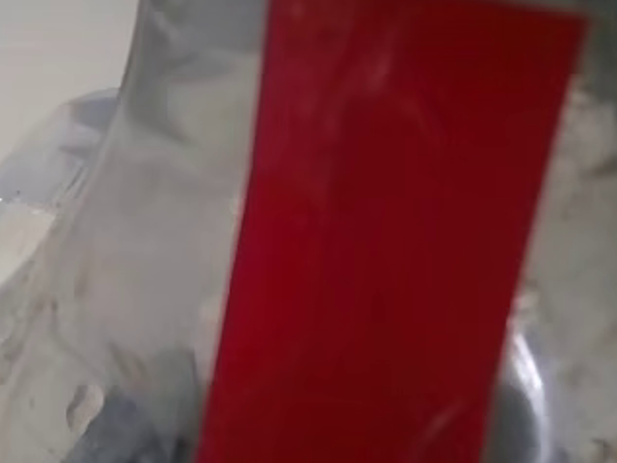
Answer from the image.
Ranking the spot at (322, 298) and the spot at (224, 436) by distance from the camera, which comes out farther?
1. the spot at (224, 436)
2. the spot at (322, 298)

2

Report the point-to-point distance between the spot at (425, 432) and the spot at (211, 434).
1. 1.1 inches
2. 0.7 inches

1

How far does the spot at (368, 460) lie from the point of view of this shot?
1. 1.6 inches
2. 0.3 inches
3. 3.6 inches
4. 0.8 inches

3

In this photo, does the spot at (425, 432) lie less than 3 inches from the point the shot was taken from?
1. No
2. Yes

1

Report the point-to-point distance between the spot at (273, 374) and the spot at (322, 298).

0.7 inches

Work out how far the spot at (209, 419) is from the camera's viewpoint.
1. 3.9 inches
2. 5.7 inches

1

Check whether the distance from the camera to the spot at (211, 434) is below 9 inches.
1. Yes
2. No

1

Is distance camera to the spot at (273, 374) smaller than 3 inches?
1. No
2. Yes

1

